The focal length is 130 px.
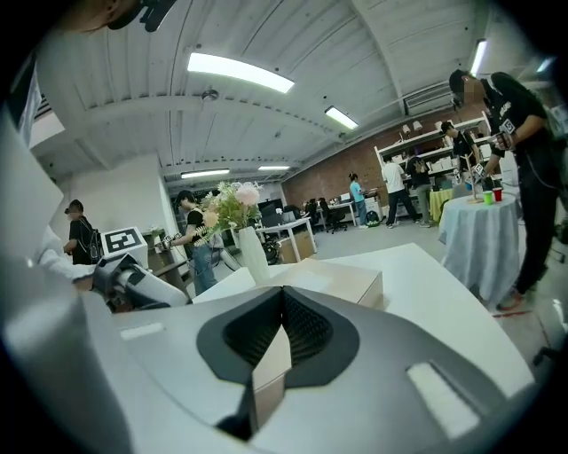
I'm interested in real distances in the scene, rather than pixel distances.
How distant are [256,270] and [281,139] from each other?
3639mm

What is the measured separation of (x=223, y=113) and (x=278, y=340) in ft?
8.994

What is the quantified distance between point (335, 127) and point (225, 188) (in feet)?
13.013

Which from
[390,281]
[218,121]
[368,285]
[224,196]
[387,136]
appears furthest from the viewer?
[387,136]

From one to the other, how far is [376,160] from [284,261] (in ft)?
12.403

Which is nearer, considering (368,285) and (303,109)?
(368,285)

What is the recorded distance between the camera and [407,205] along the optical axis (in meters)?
2.242

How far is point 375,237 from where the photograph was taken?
2.432 meters

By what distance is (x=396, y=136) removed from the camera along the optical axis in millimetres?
2661

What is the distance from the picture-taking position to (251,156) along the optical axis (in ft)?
12.085

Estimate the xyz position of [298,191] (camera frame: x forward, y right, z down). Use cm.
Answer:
(565.3, 56.3, -135.2)

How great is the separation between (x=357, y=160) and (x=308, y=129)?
200.5 centimetres

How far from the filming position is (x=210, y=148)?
2580mm

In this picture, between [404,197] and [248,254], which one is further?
[404,197]

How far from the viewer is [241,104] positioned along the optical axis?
1661mm

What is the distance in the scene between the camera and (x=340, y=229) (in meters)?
3.928

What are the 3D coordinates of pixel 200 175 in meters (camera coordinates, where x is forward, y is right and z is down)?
(2.742, -1.997, -1.111)

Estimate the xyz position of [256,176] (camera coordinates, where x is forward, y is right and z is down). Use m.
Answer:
(4.944, -1.130, -1.755)

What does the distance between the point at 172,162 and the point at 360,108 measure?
455.2 cm

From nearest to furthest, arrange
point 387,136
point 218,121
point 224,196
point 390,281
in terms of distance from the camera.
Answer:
point 390,281, point 224,196, point 218,121, point 387,136

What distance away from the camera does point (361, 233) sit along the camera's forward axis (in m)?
2.918

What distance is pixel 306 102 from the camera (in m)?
2.000

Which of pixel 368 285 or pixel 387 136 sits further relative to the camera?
pixel 387 136
